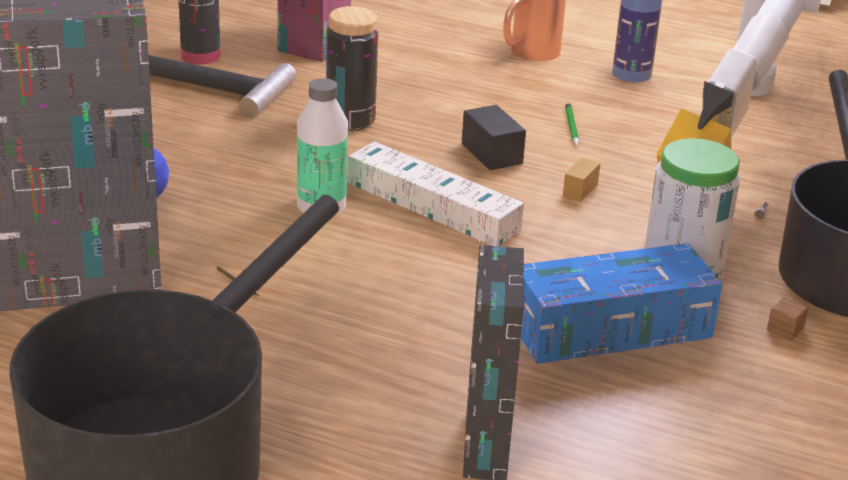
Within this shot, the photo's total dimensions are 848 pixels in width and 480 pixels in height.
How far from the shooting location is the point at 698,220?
1468 millimetres

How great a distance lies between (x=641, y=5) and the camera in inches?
74.46

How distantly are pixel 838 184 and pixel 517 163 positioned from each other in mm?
367

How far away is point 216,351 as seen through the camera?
4.223 ft

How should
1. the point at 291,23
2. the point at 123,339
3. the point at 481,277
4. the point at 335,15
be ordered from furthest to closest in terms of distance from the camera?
1. the point at 291,23
2. the point at 335,15
3. the point at 123,339
4. the point at 481,277

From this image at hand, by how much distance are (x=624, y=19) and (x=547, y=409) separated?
73.2cm

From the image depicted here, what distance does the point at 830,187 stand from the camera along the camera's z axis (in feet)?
5.237

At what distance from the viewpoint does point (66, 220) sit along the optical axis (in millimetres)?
1402

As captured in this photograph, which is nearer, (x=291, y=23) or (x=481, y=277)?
(x=481, y=277)

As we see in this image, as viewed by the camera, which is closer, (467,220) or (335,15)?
(467,220)

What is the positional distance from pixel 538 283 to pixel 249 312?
28.7cm

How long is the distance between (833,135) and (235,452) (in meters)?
0.984

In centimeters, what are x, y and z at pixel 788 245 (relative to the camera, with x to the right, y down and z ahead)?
(37.7, 0.6, 153.1)

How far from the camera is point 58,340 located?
49.32 inches

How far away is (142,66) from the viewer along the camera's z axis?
1338 millimetres

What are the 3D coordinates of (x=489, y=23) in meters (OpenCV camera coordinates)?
(0.093, -0.306, 2.091)

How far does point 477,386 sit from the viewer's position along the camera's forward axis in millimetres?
1209
